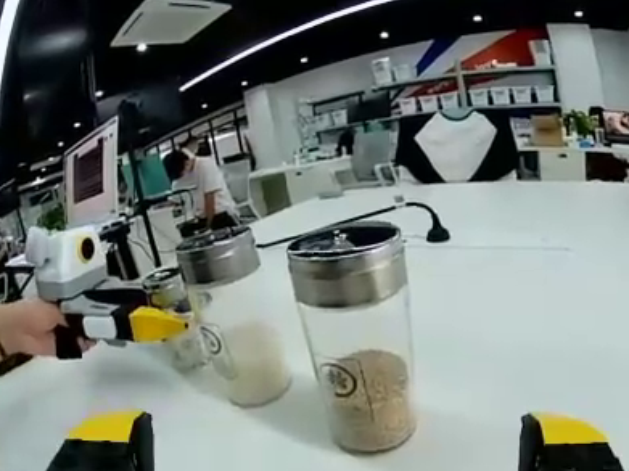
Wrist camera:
From the camera, how far is the surface at x=374, y=10? Answer in a sentence.

From the lens, the surface at x=374, y=10 is about 4.08 metres away.

Depth-wise, which is further back, the surface at x=411, y=102 or the surface at x=259, y=209? Answer in a sentence.

Of the surface at x=411, y=102 and the surface at x=259, y=209, the one with the larger depth is the surface at x=411, y=102.

Please tell me the depth of the surface at x=224, y=118 as seen from the camera. Answer in a sentence.

From the viewpoint of this photo, the surface at x=224, y=118 is 5.92 metres away.

Depth reading at the surface at x=425, y=288? Answer in a sentence.

Looking through the camera, the surface at x=425, y=288 is about 0.35 metres away.

depth of the surface at x=621, y=298
Answer in a sentence.

The camera is separated from the surface at x=621, y=298 by 0.22 metres.

what depth is the surface at x=573, y=323 at
Answer in a sentence.

Seen from the camera, the surface at x=573, y=323 lies at a depth of 0.22 metres.

